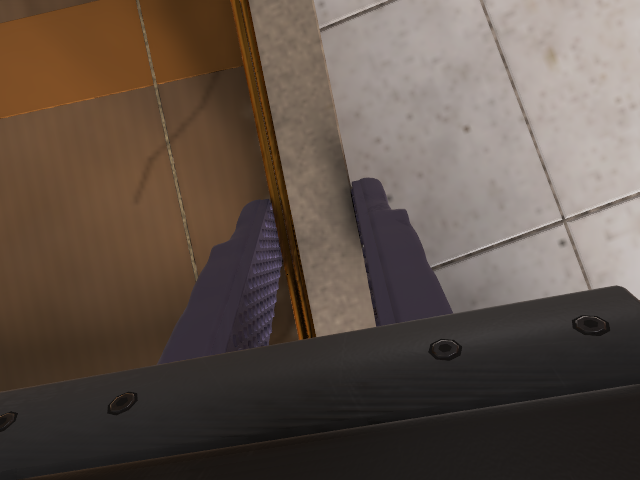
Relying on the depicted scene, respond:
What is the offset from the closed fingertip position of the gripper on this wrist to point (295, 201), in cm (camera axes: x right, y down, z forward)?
(-0.8, -0.5, -0.9)

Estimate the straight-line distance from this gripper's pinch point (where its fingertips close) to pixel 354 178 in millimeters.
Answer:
347

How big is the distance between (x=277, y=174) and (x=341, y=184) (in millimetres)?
25

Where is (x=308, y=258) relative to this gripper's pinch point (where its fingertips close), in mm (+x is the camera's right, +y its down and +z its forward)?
(-3, 16, -9)

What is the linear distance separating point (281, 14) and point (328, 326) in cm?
12.1

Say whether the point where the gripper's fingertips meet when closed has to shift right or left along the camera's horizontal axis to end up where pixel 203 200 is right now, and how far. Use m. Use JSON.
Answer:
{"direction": "left", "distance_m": 0.057}

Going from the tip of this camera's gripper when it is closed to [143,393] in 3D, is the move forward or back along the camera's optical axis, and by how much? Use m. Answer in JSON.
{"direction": "back", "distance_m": 0.112}

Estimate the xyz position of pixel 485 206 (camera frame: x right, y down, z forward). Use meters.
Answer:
(0.186, -0.038, 0.515)

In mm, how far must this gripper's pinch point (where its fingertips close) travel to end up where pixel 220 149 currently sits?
76

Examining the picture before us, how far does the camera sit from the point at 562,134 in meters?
0.507

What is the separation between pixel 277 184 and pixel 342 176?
0.025 meters

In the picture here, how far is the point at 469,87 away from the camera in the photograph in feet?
1.684

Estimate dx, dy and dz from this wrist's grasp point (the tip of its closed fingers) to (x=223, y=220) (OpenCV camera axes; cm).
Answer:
(-4.7, 0.0, 4.6)

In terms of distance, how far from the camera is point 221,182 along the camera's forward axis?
0.231 m

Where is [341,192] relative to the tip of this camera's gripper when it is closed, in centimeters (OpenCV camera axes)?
(1.0, -0.9, -1.0)

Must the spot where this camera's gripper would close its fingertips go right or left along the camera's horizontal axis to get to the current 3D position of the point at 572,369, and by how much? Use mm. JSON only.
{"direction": "right", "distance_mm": 34}

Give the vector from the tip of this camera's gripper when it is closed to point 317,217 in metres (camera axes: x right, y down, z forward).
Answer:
(0.001, 0.001, -0.009)

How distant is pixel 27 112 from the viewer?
23.7 centimetres

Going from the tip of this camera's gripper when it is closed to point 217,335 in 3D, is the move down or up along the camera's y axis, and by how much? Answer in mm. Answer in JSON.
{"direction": "down", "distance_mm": 31}

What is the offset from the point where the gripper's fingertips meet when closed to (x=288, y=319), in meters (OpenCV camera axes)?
(-0.014, 0.049, 0.045)
